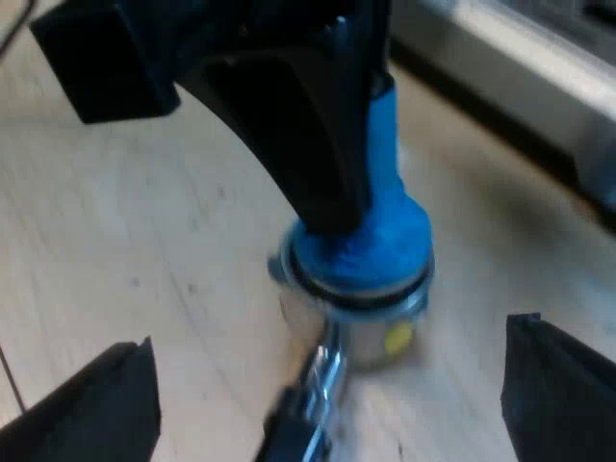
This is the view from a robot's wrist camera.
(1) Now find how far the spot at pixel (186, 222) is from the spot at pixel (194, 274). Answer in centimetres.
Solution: 3.3
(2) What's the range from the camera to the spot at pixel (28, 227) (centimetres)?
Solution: 29.8
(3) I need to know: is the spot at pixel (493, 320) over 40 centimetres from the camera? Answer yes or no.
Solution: No
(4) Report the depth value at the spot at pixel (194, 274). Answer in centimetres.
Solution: 27.4
